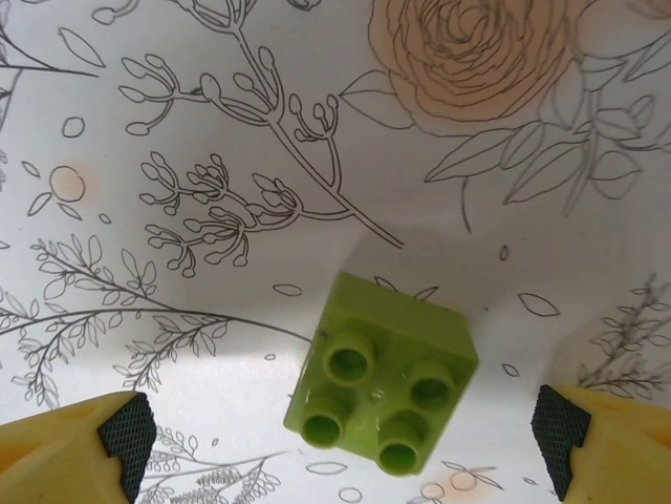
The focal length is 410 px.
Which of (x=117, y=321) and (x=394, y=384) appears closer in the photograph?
(x=394, y=384)

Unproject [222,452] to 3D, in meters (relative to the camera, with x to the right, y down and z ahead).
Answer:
(-0.033, 0.058, 0.117)

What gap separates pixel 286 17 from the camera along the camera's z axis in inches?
3.19

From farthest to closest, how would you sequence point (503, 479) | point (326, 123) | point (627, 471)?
point (503, 479) → point (326, 123) → point (627, 471)

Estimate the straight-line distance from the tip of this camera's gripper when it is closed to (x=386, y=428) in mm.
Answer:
16

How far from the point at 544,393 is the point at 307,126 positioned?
0.255ft

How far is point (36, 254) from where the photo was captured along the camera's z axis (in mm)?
105

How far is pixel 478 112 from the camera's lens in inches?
3.22

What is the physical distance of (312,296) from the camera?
0.323ft

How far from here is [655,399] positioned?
0.313 ft

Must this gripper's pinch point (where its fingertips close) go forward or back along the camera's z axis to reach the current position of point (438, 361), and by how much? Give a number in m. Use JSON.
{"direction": "back", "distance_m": 0.017}

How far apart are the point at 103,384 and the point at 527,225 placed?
119mm

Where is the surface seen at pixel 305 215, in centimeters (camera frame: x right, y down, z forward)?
(-0.7, -0.8, 9.3)

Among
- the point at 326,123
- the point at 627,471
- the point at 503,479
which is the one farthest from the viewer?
the point at 503,479

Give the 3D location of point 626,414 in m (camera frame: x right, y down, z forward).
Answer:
(0.052, 0.030, 0.074)

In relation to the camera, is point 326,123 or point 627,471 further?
point 326,123

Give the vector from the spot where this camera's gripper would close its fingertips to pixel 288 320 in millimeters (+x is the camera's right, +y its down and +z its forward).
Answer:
(-13, -19, 8)

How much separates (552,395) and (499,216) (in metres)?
0.040

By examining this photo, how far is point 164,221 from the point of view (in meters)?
0.097

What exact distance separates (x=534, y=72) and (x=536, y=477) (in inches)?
3.88

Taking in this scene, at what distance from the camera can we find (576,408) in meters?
0.078

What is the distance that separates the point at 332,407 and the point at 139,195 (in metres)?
0.065

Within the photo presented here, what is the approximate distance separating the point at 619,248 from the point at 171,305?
10.5cm

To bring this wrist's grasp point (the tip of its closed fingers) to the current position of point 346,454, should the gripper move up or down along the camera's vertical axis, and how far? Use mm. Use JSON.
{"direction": "down", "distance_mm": 20}

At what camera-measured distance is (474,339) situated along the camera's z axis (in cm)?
9.7

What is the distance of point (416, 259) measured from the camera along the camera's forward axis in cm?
9.3
